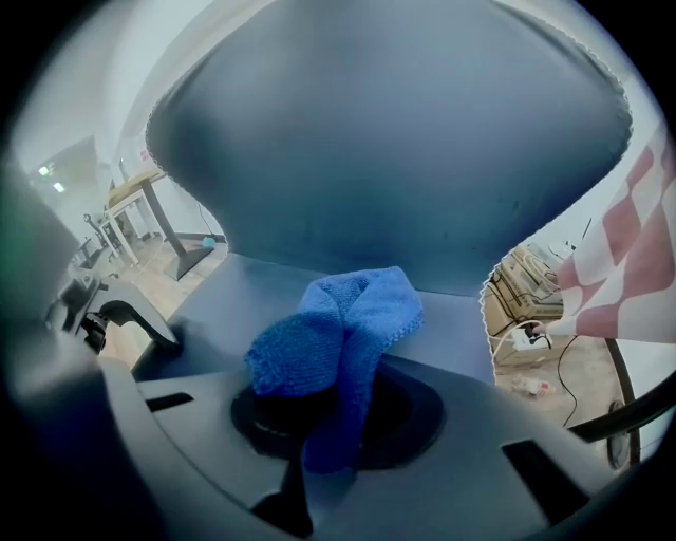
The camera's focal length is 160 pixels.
Input: How much deeper does the point at (229, 223) sit in the image than the point at (378, 200) in m? Just the number.
Output: 0.073
Input: depth from camera for the point at (266, 364)
Report lengths in m. Just the number.
Output: 0.064
Input: I want the one farther from the camera, the point at (470, 224) or the point at (449, 257).
Output: point at (449, 257)
Input: Say whether the point at (458, 277) sits closer to the lens than the point at (380, 305) does.
Output: No
